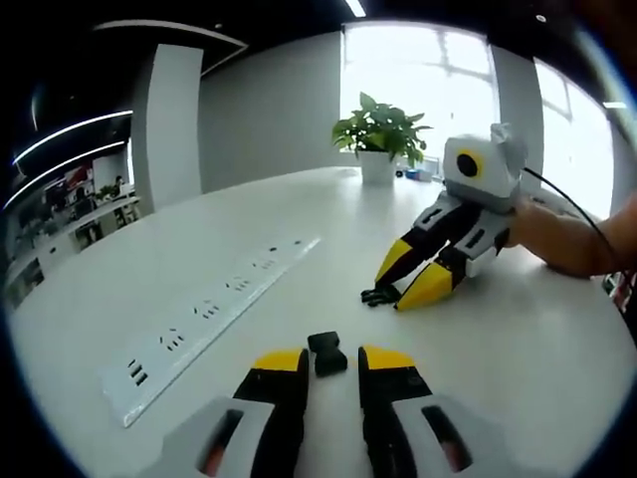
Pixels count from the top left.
The distance from the camera to the surface at (316, 76) is 1.80 m.
The distance from the camera to the surface at (186, 349) is 0.11 m.
The distance from the camera to the surface at (374, 195) is 0.55 m.
The distance from the camera to the surface at (395, 88) is 1.71 m.
The distance from the camera to the surface at (439, 137) is 1.78 m.
The distance from the camera to the surface at (263, 156) is 2.33 m.
Measured in 3D, the distance from the surface at (263, 156) to the surface at (356, 414) is 2.68 m.
The surface at (356, 414) sits 0.08 m from the camera.
